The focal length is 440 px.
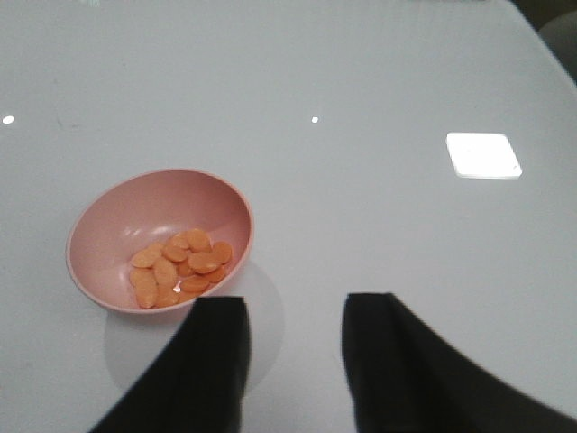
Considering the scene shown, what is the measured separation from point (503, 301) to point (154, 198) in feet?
0.981

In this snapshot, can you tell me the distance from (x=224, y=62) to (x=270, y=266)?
0.338m

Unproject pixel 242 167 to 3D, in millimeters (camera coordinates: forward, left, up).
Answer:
(461, 45, 40)

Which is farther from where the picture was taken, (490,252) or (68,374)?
(490,252)

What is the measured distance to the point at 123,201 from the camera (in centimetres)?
36.8

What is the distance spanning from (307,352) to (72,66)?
0.494m

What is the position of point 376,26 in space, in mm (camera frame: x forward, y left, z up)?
(674, -137, 271)

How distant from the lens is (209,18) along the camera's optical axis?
2.255 ft

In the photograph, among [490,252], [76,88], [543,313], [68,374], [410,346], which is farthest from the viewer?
[76,88]

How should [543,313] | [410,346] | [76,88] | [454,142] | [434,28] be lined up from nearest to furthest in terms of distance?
[410,346]
[543,313]
[454,142]
[76,88]
[434,28]

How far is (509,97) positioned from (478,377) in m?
0.556

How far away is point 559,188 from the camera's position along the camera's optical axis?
1.461 ft

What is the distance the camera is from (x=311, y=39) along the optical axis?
646 mm

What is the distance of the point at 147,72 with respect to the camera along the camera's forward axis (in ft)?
1.911

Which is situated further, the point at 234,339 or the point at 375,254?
the point at 375,254

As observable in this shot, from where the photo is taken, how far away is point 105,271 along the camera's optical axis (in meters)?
0.348

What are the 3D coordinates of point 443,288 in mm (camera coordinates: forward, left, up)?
(365, -129, -67)

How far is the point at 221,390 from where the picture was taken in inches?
3.11

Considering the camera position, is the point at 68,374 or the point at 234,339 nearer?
the point at 234,339

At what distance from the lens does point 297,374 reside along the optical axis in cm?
31.6

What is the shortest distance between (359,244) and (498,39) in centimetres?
44.6

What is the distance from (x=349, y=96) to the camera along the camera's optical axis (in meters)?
0.550

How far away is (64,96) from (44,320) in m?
0.310
